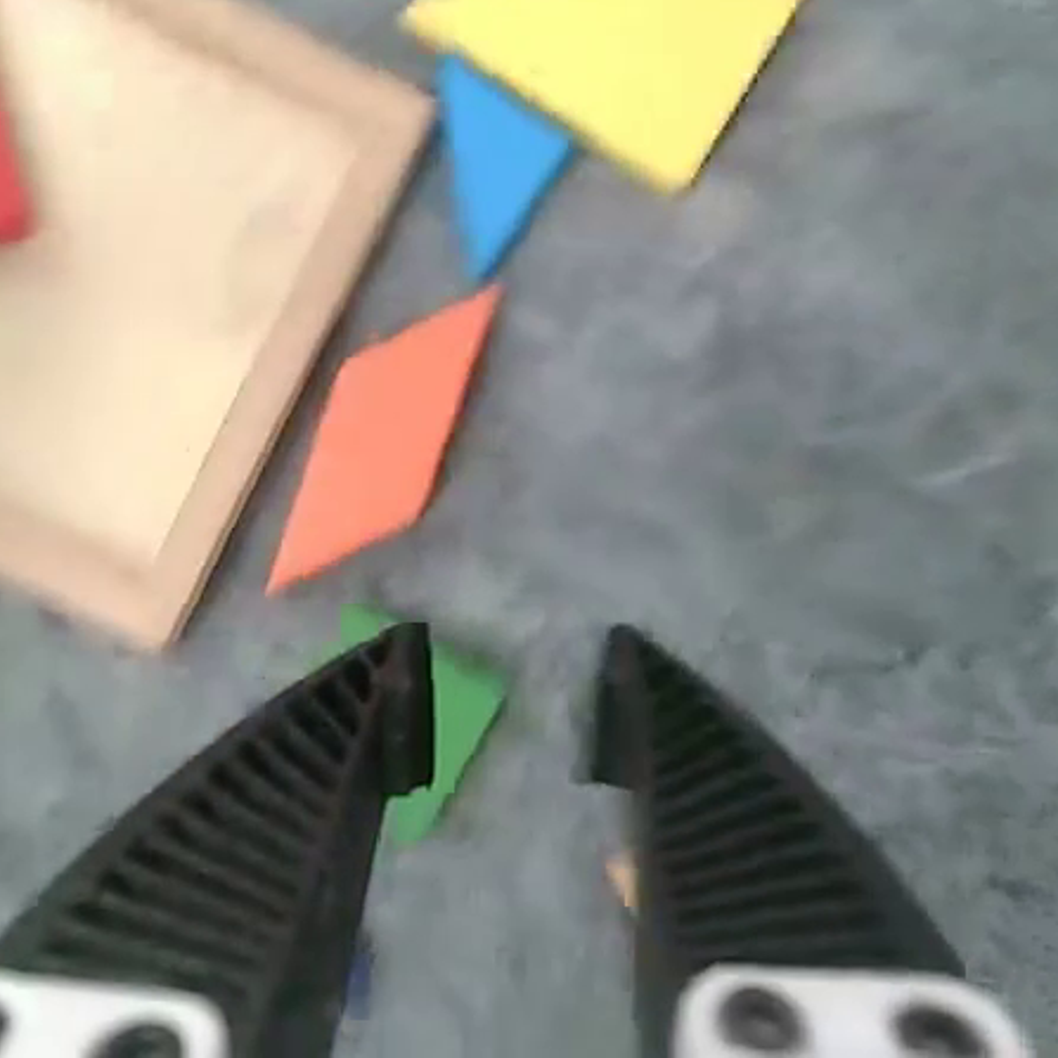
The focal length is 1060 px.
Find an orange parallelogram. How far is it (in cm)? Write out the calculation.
Pixel: (386, 434)
Edge pixels: (320, 415), (443, 459)
Size in the image = √((443 - 320)² + (459 - 415)²) = 131 px
Real size ≈ 2.6 cm
Distance = focal length × real size / size in the image = 1060 × 2.6 / 131 = 21.0 cm
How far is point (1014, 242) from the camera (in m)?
0.235
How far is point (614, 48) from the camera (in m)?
0.221
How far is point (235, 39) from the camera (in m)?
0.216
